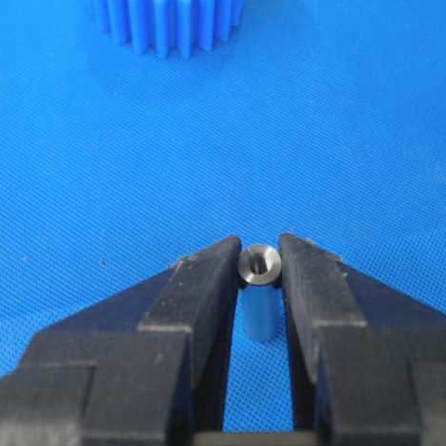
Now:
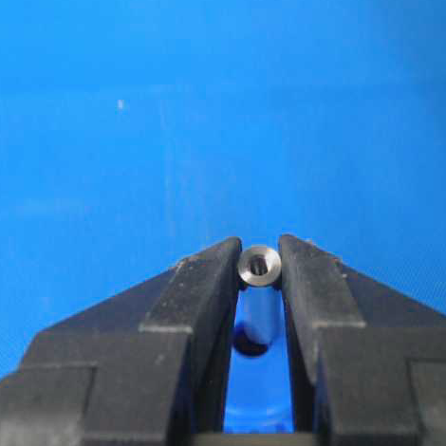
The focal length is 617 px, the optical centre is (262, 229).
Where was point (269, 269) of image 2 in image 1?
moved
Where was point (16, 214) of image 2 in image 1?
out of view
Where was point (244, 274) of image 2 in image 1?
moved
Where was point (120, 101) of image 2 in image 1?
out of view
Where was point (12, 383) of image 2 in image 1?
on the gripper
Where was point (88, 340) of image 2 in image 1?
on the gripper
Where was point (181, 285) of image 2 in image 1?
on the gripper
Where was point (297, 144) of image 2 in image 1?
out of view
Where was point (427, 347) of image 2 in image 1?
on the gripper
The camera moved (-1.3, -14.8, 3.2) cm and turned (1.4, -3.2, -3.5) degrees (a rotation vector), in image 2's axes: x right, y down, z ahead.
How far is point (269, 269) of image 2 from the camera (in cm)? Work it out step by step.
In image 1: it moved, so can't triangulate
Depth ≈ 15.2 cm
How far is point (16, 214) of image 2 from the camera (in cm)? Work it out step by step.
In image 1: out of view, so can't triangulate
Depth ≈ 26.2 cm
